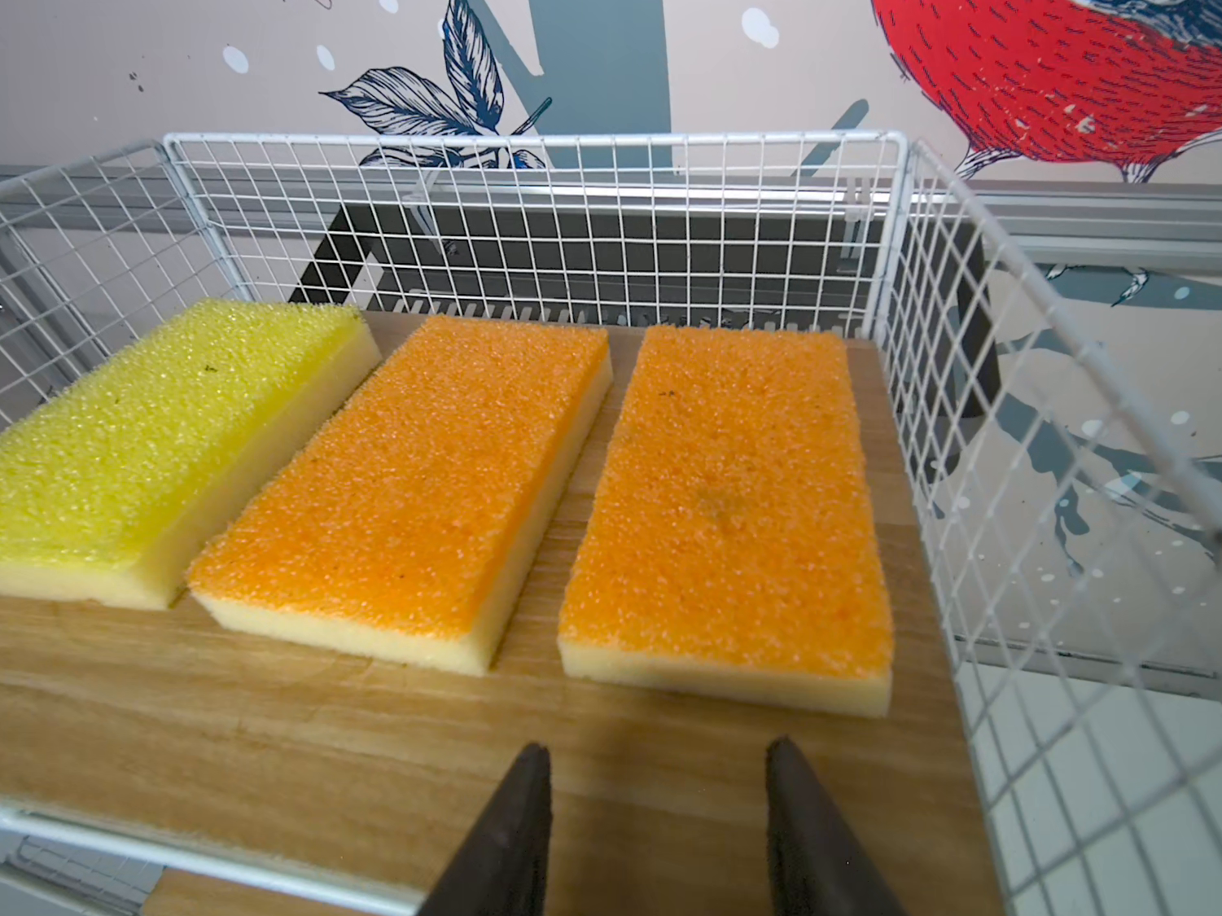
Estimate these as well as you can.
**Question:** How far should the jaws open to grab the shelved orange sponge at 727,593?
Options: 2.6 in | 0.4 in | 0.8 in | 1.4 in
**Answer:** 2.6 in

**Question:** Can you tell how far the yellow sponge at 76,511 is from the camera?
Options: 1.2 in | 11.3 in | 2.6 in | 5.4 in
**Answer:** 5.4 in

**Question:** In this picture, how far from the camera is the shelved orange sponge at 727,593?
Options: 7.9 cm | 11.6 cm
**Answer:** 11.6 cm

